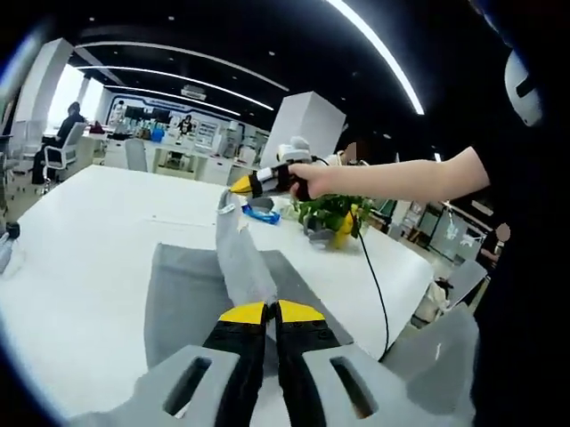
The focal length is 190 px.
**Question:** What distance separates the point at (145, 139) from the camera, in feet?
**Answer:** Roughly 8.6 feet.

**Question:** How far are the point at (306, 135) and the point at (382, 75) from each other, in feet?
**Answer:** Straight line: 6.2 feet.

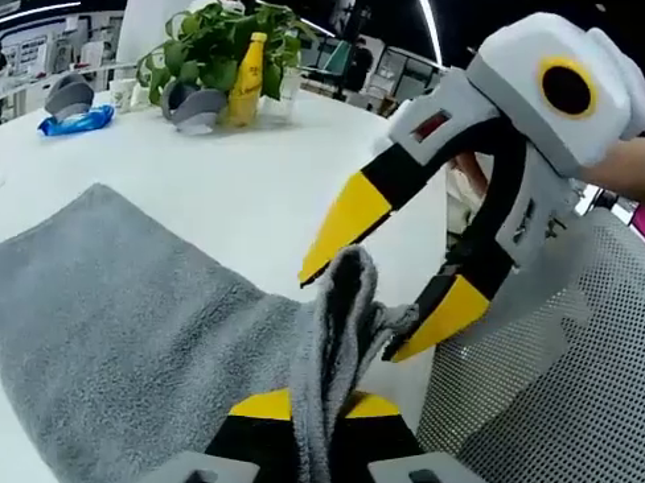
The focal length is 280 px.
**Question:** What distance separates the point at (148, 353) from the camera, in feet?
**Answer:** Roughly 0.4 feet.

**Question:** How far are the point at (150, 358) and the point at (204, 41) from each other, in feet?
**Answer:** Straight line: 1.8 feet.

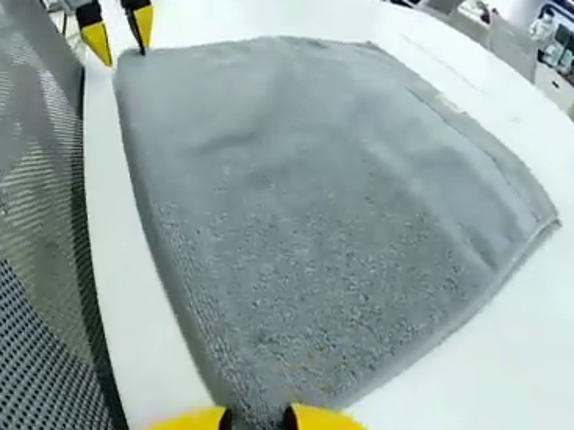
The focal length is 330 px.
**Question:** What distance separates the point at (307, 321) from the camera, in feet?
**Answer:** Roughly 0.5 feet.

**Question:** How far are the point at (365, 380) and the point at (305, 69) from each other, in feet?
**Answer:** Straight line: 1.0 feet.

